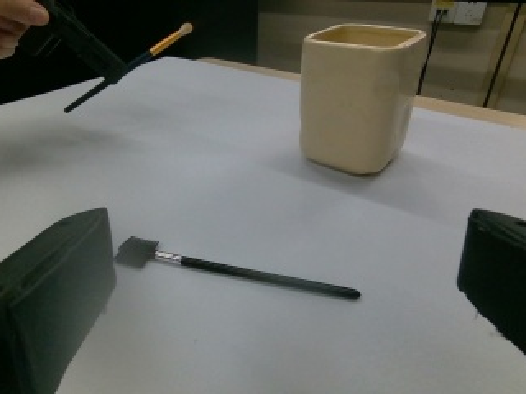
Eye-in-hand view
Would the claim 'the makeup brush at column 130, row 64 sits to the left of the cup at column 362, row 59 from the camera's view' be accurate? yes
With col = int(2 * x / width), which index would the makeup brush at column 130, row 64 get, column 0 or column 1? column 0
